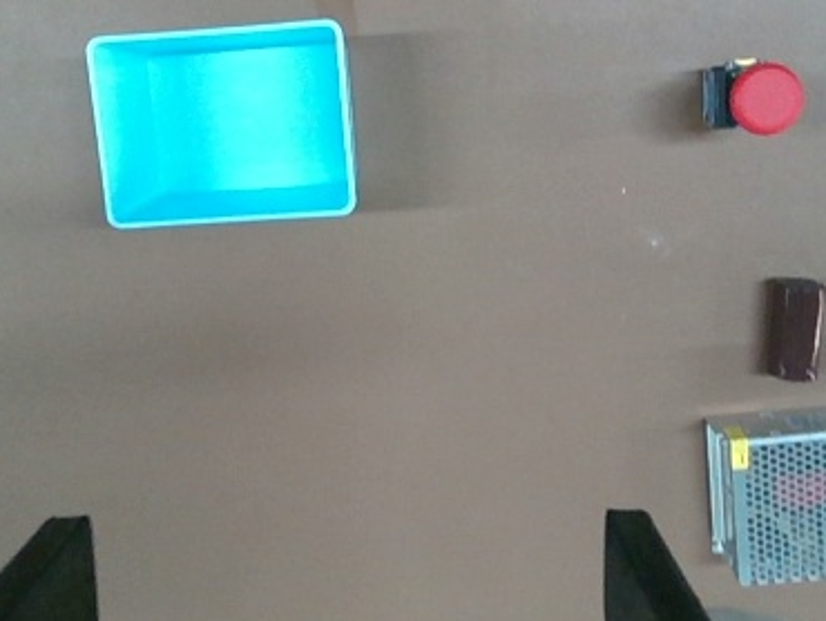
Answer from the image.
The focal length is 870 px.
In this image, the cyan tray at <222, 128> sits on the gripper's left.
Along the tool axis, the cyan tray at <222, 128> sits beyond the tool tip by forty centimetres.
